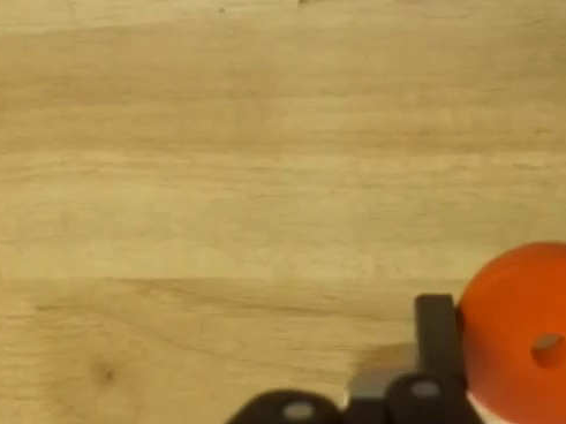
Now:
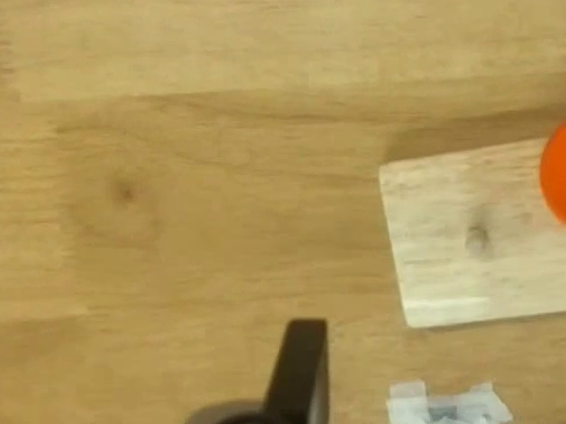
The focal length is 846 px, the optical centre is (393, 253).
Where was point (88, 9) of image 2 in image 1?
[70, 188]
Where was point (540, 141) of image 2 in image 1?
hidden
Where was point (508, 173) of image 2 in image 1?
hidden
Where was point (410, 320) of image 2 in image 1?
out of view
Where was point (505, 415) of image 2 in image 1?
out of view
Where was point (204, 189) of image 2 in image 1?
[190, 376]
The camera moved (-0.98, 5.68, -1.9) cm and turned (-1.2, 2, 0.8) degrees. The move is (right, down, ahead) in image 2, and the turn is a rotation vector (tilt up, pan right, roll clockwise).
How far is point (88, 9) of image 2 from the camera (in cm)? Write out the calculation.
Same point in image 1: (70, 188)
Lens distortion: small
With the camera's turn undone = (70, 188) rotated by (1.2, -2, -0.8) degrees = (34, 174)
Parallax in y = 174 − 9 = 165 px
Pixels from centre = 174 − 253 = -79 px
Depth = (focal length × move down − pixels from centre × move ahead) ÷ parallax = (846 × 5.68 − (-79) × (-1.9)) ÷ 165 = (4805.28 − 150.1) ÷ 165 = 4655.18 ÷ 165 = 28.2 cm
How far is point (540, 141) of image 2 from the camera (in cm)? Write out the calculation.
Same point in image 1: hidden, so can't triangulate
Depth by eye ≈ 25.4 cm
